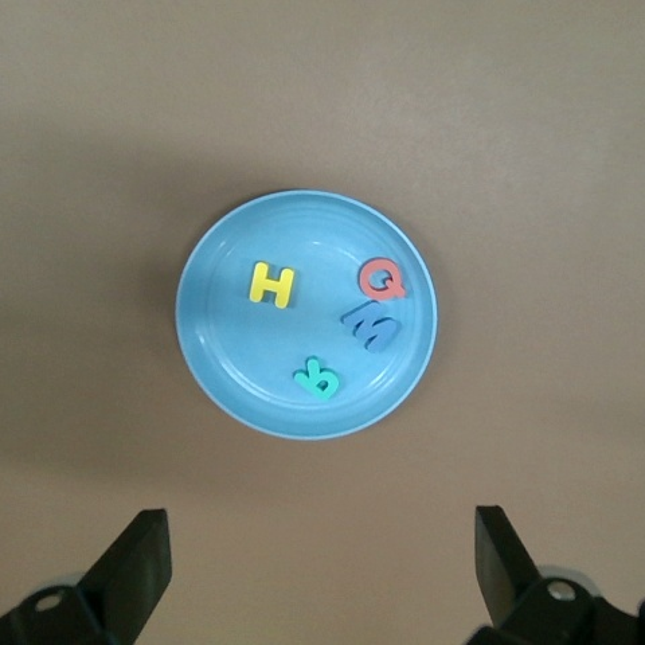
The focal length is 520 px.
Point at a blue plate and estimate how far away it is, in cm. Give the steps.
Position in the image: (315, 359)
Edge pixels: (176, 315), (436, 315)
Span in the image = 436 - 176 = 260 px
Physical span ≈ 19.5 cm
Depth = focal length * physical span / span in the image = 520 * 19.5 / 260 = 39.0 cm
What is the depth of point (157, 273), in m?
0.403
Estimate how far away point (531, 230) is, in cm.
39.9
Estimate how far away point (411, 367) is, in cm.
41.3
